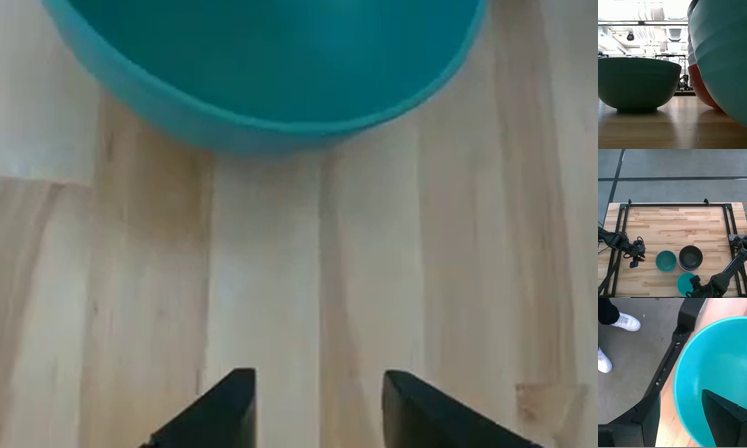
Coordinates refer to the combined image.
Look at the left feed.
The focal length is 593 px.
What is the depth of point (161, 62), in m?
0.220
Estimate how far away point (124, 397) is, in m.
0.201
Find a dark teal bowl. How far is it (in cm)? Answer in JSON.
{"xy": [263, 40], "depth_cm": 23.6}
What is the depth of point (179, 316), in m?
0.211
